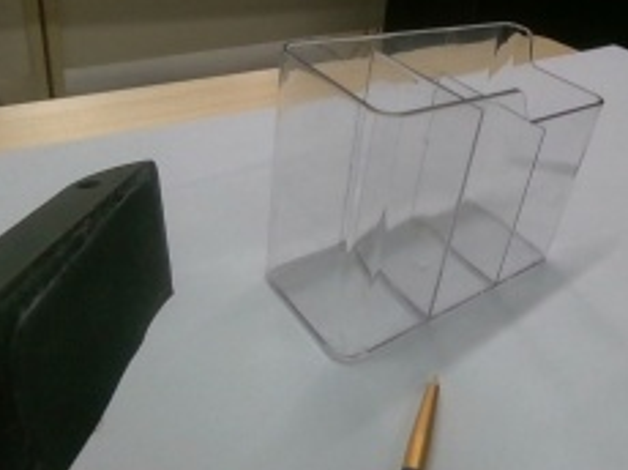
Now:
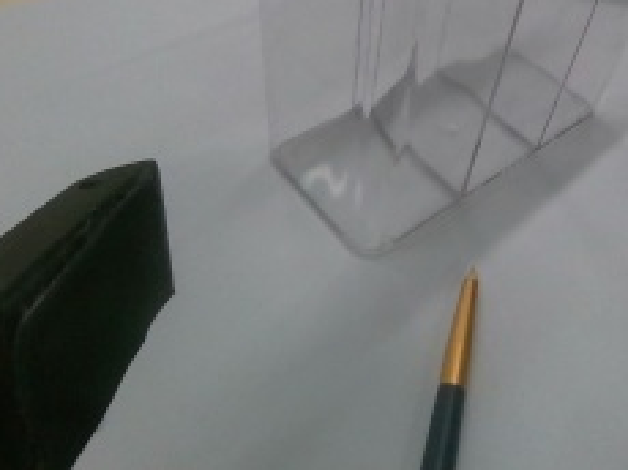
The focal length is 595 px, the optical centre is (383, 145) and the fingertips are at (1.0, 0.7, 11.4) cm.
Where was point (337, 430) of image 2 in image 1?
out of view
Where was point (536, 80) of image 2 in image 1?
[490, 226]
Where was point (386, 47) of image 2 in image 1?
[368, 185]
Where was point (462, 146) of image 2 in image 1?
[431, 278]
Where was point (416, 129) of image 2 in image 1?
[391, 261]
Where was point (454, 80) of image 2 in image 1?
[421, 220]
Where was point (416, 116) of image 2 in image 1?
[390, 249]
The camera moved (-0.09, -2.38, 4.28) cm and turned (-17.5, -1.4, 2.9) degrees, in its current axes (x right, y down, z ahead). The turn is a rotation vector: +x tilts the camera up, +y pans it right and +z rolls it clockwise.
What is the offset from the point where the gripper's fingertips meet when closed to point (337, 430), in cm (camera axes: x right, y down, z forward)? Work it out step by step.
Match in image 1: out of view, so can't triangulate
Depth by eye ≈ 15.1 cm
Right of the camera = (x − centre x) × depth / focal length = (337 − 383) × 15.1 / 595 = -1.2 cm
Down from the camera = (y − centre y) × depth / focal length = (430 − 145) × 15.1 / 595 = 7.2 cm
Offset = (right, down, depth) − fingertips = (-1.2, 7.2, 15.1) − (1.0, 0.7, 11.4) = (-2.2, 6.5, 3.7) cm
Between the fingers? no
